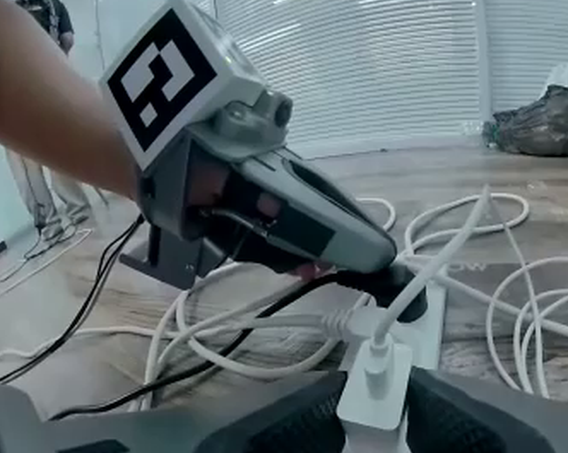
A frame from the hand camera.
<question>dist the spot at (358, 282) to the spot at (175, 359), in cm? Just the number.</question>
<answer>19.9</answer>
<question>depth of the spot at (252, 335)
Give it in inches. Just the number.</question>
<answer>9.3</answer>
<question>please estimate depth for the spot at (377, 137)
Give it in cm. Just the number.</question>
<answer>98.9</answer>
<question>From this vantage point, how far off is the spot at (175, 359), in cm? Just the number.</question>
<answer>24.3</answer>
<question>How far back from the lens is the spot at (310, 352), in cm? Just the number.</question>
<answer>19.4</answer>
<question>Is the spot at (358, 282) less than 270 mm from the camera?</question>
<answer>yes</answer>
